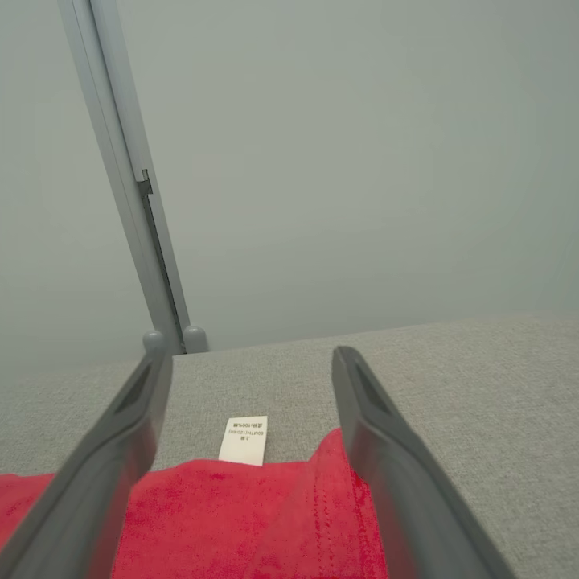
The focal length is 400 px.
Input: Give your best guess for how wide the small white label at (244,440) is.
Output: 2.5 cm
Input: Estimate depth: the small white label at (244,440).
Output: 23.1 cm
